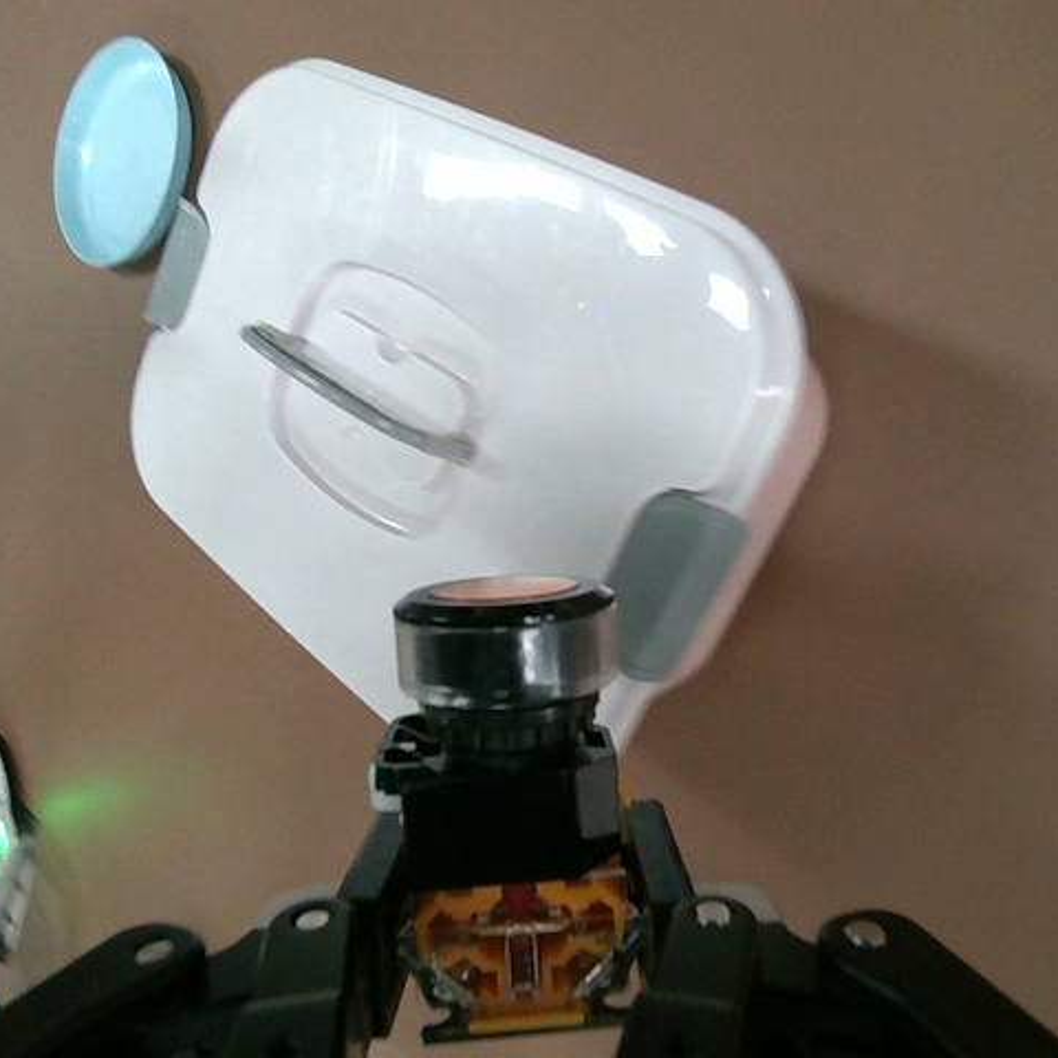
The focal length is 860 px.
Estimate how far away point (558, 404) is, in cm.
31.3
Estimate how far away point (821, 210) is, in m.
0.42
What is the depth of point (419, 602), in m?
0.13
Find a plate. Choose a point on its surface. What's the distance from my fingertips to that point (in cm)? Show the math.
Where the fingertips would meet: pixel (524, 843), depth ~ 16.4 cm
Plate: pixel (126, 122), depth ~ 71.1 cm
Ahead = object depth - fingertip depth = 71.1 - 16.4 = 54.7 cm
Right of the fingertips ~ -37.1 cm
Down from the fingertips ~ -40.5 cm
Total distance = sqrt(ahead**2 + right**2 + down**2) = sqrt(54.7**2 + (-37.1)**2 + (-40.5)**2) = 77.5 cm
